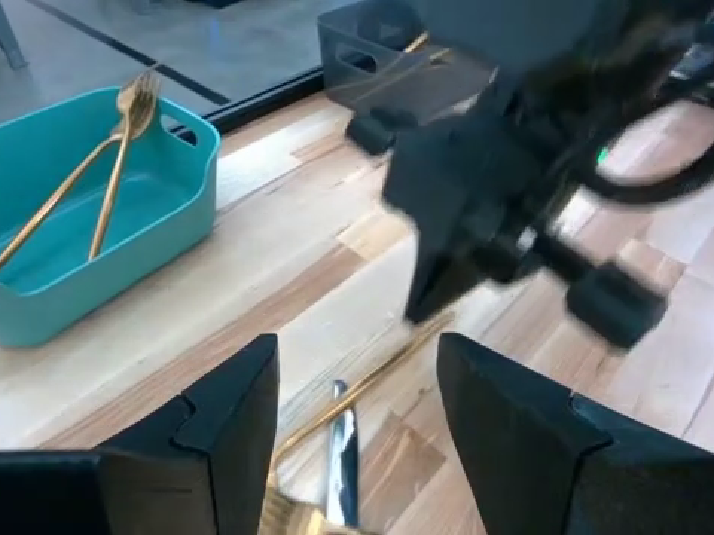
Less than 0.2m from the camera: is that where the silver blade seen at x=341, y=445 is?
Nope.
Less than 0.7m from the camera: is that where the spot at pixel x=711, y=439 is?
Yep.
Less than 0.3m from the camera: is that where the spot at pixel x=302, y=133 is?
Nope.
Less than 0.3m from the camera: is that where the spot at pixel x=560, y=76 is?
Yep.
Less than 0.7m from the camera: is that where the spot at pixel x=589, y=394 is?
Yep.
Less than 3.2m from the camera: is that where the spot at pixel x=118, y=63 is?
Yep.
